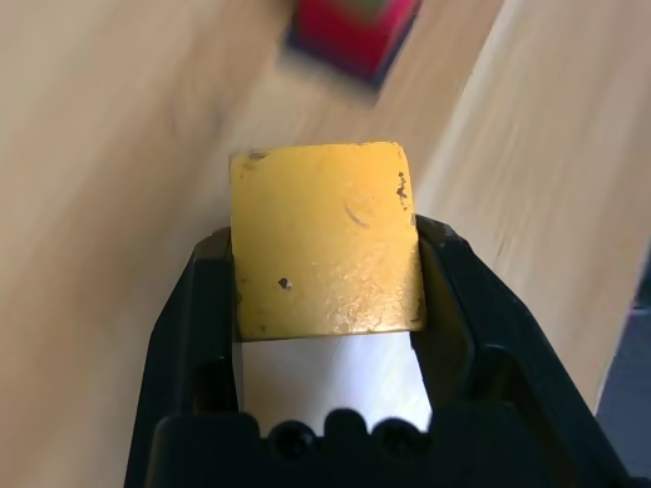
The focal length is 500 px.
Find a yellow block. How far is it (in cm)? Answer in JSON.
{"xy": [325, 244], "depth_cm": 10.4}
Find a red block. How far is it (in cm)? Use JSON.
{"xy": [361, 43], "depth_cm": 20.8}
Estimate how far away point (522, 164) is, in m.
0.21
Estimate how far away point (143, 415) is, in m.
0.07
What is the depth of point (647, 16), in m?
0.23
